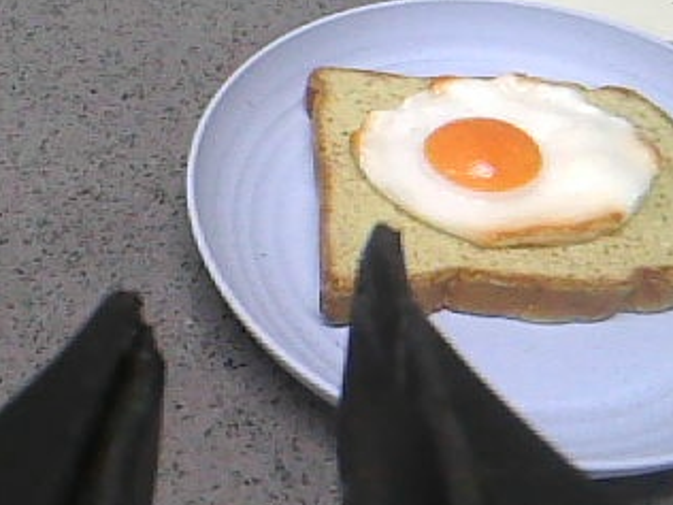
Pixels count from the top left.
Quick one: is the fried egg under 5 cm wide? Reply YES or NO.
NO
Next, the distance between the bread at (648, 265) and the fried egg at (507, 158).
5.7 cm
